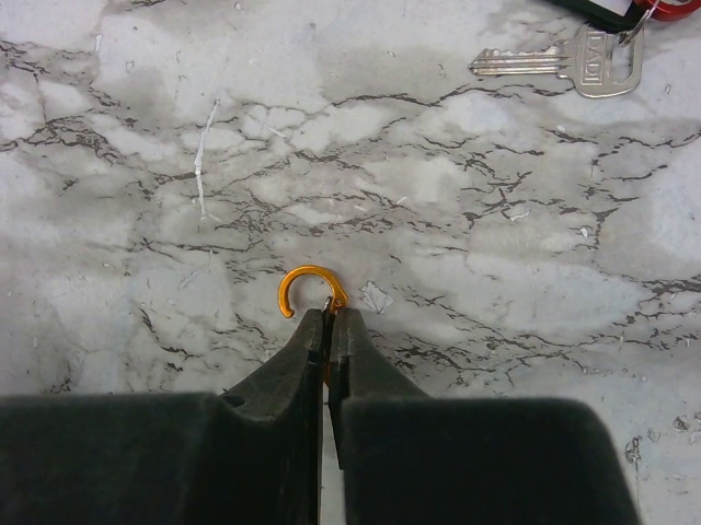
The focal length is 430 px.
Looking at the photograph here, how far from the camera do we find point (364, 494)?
0.098 feet

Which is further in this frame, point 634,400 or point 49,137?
point 49,137

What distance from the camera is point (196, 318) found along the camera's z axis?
164 mm

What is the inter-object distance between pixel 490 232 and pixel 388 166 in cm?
4.2

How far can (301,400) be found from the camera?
76 millimetres

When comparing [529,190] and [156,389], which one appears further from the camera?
[156,389]

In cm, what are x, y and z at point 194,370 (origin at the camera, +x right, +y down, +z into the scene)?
(-6.1, 4.1, 16.5)

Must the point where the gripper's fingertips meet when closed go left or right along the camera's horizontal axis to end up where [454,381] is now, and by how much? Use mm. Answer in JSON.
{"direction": "right", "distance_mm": 42}

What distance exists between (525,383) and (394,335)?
47 mm

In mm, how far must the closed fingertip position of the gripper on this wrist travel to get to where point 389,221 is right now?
39

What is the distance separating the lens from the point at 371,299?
153mm

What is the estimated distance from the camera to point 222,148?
0.526ft

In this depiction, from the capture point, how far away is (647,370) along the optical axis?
139 millimetres

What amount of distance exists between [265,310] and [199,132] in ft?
0.23

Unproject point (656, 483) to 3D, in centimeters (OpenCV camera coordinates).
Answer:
(10.0, 7.2, 14.0)

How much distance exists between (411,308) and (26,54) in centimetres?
18.4

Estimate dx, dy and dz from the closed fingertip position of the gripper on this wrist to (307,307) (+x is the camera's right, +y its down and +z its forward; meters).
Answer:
(-0.010, -0.002, 0.008)

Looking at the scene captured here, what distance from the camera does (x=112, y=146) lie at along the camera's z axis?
16.8 centimetres

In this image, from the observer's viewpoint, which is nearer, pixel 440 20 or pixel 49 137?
pixel 440 20

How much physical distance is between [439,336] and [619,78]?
4.04 inches

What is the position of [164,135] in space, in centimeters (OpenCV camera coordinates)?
(-7.2, -5.0, 16.4)

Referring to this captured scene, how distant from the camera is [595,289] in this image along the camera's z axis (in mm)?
141

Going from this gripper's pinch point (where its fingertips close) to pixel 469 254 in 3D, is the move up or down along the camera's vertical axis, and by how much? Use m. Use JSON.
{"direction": "up", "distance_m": 0.022}

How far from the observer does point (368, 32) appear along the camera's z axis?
0.15 m

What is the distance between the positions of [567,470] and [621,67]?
0.15 m
